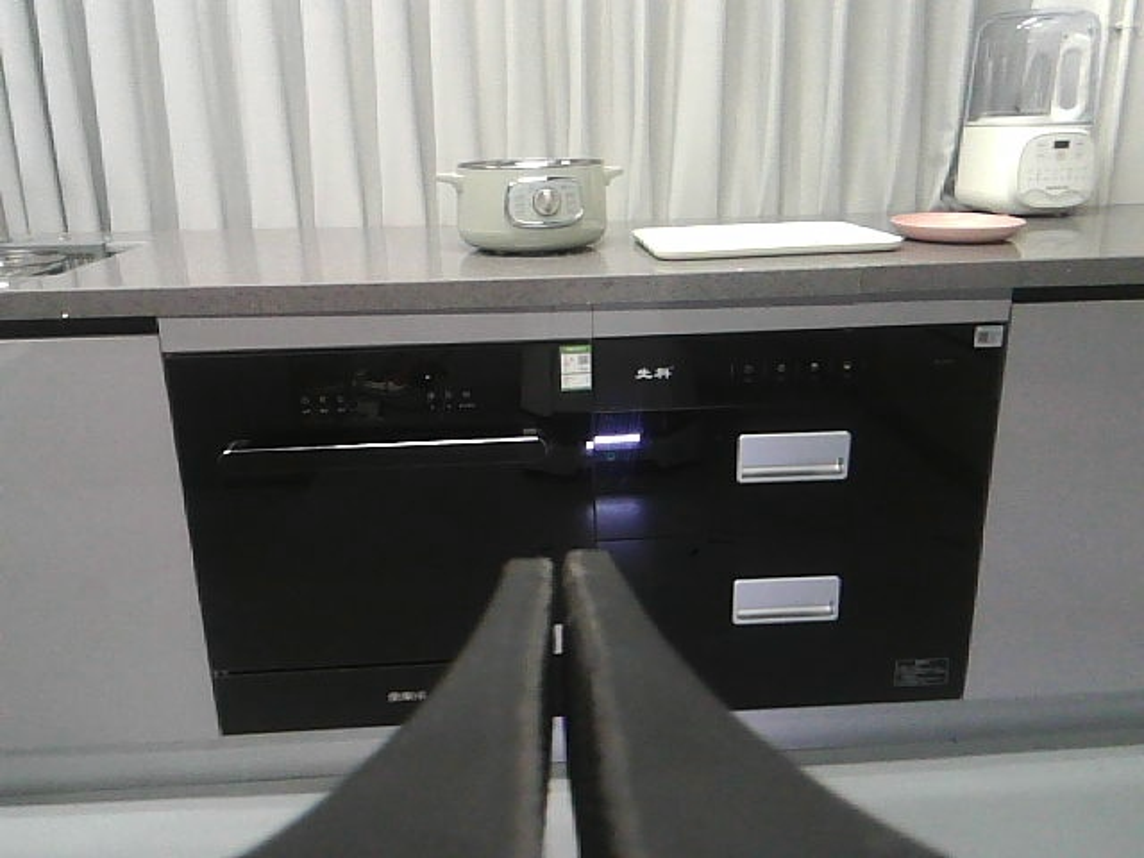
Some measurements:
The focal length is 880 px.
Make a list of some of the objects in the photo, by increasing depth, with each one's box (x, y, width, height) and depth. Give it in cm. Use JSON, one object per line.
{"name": "silver cooking pot", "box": [436, 159, 186, 95], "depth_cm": 131.3}
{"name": "black built-in oven", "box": [166, 324, 839, 409], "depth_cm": 131.9}
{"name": "pink plate", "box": [890, 213, 136, 30], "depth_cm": 133.9}
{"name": "white cutting board", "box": [633, 222, 270, 37], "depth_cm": 140.8}
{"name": "white blender", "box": [955, 9, 144, 205], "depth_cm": 157.8}
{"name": "white curtain", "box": [0, 0, 974, 234], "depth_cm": 171.4}

